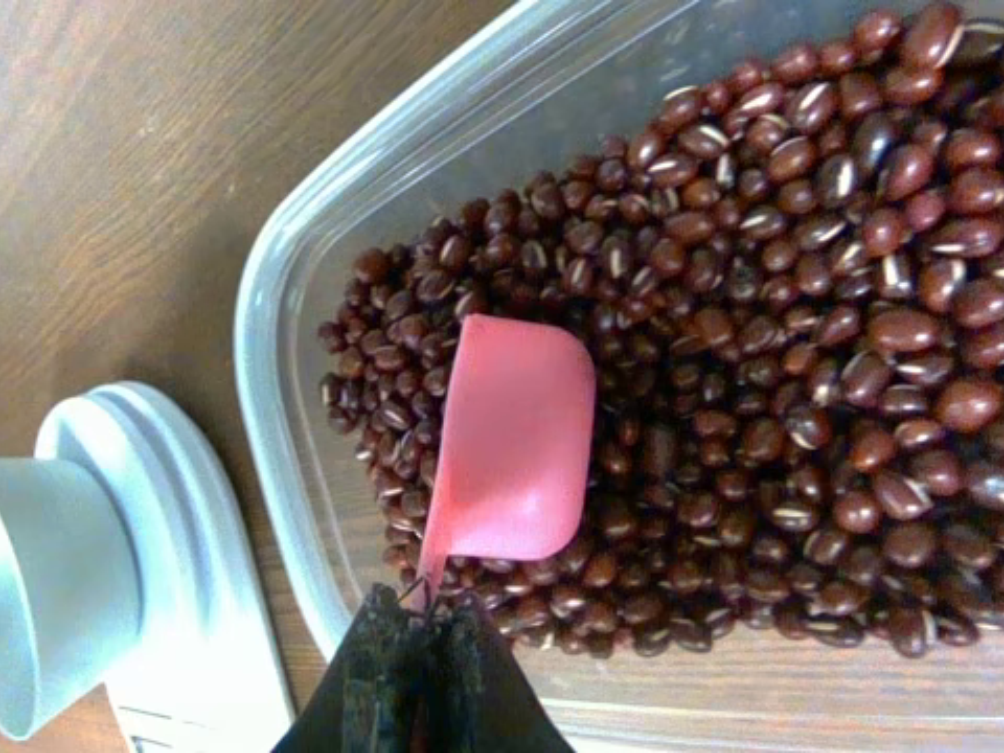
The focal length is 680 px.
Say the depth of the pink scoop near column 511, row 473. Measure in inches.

4.2 in

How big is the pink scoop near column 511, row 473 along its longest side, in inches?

1.6 in

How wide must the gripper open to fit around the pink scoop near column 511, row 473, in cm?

2.5 cm

